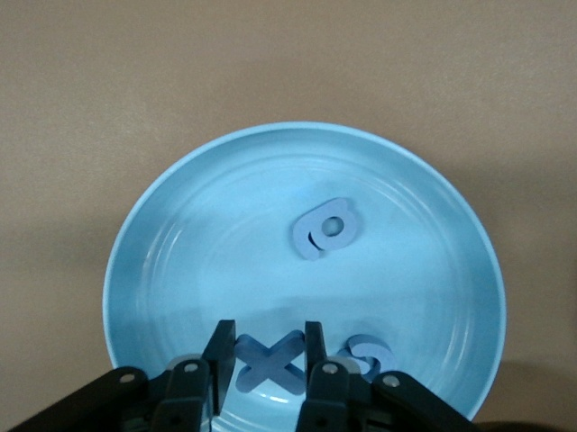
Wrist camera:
Let me know the depth of the spot at (237, 266). Answer in meters. Answer in JSON.

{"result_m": 0.188}

What distance is the spot at (553, 155) from the camera at? Answer in meters. Answer in JSON.

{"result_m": 0.175}

How far does the camera sit from the spot at (447, 300)? Answer in meters. Answer in JSON.

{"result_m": 0.179}

How far is the spot at (237, 266) located from the spot at (435, 166)? Answer in meters. Answer in JSON.

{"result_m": 0.116}

Looking at this photo, what's the depth of the spot at (423, 368)? Answer in meters. Answer in JSON.

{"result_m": 0.188}

How far does the camera sit from the spot at (435, 166)? Answer in meters. Answer in JSON.

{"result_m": 0.180}

